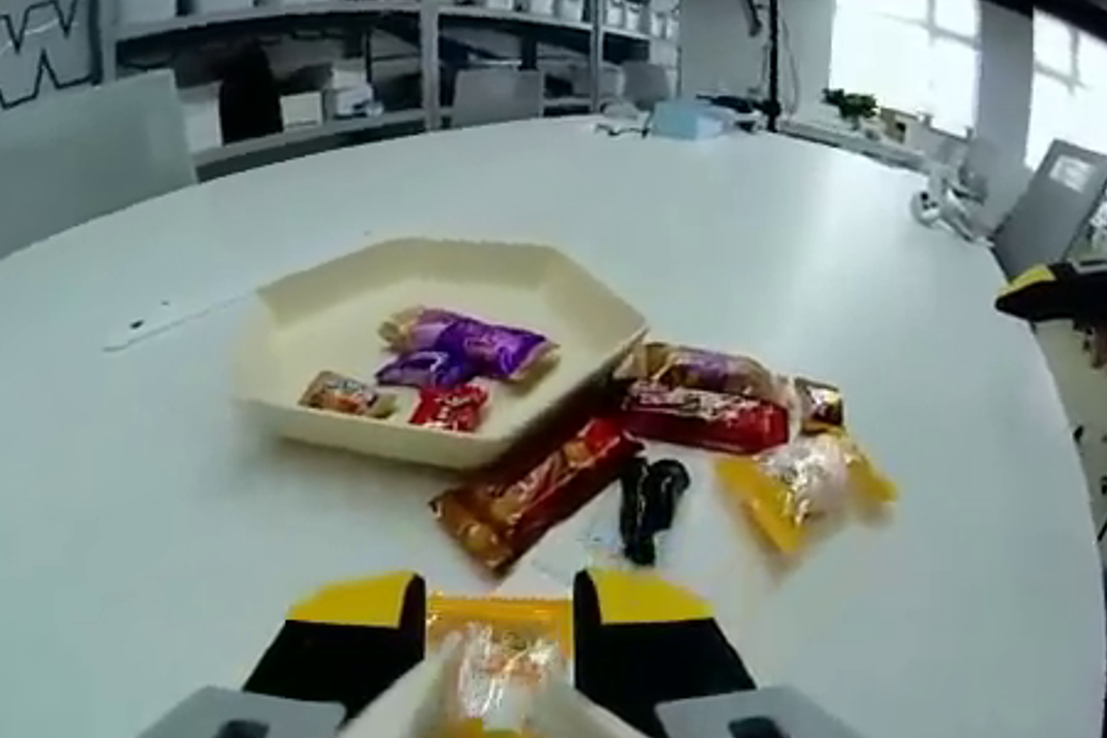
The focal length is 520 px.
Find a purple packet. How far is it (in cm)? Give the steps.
Pixel: (429, 370)
Opposite edges: (380, 369), (476, 369)
Span in the image = 476 − 380 = 96 px
Actual span ≈ 4.7 cm
Depth = focal length × actual span / span in the image = 520 × 4.7 / 96 = 25.5 cm
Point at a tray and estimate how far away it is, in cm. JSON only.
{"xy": [321, 313], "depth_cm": 30.4}
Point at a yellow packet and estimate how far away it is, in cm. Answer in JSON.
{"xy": [813, 478], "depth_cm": 17.3}
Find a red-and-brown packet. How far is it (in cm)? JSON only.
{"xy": [495, 515], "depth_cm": 16.8}
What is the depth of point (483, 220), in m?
0.504
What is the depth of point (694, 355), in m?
0.245
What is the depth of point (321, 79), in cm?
213.3
